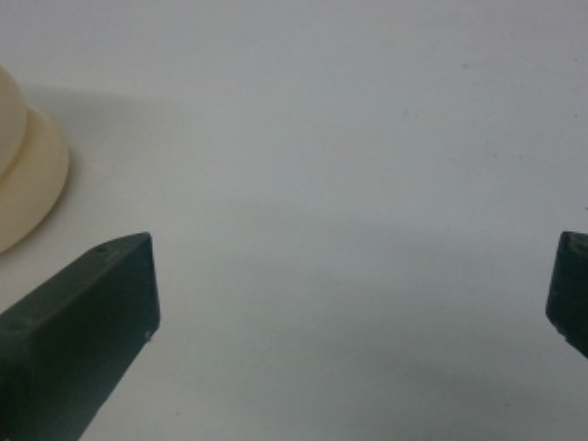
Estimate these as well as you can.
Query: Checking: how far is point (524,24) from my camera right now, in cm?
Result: Approximately 24 cm
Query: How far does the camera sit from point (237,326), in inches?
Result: Approximately 7 in
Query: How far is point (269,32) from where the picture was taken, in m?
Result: Approximately 0.27 m
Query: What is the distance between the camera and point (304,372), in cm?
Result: Approximately 15 cm
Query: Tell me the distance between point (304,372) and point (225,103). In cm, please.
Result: Approximately 16 cm
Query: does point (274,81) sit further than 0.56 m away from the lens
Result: No
